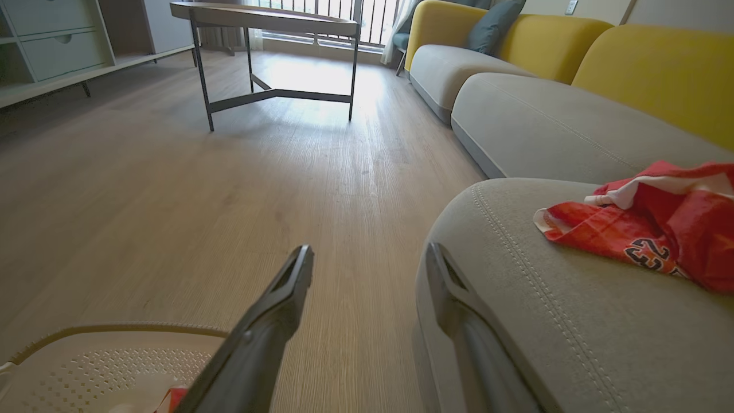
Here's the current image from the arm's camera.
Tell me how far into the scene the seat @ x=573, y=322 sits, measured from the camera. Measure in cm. 22.1 centimetres
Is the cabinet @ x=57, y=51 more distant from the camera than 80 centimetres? yes
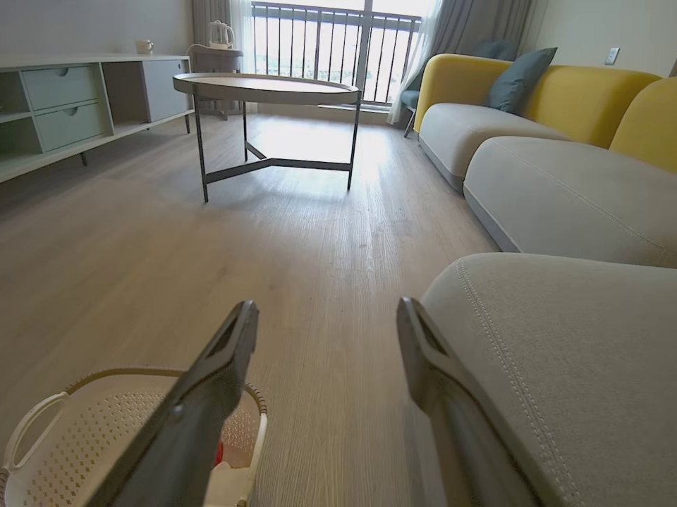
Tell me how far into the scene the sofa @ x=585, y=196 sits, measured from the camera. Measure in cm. 87.2 centimetres
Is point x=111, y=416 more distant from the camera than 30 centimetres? yes
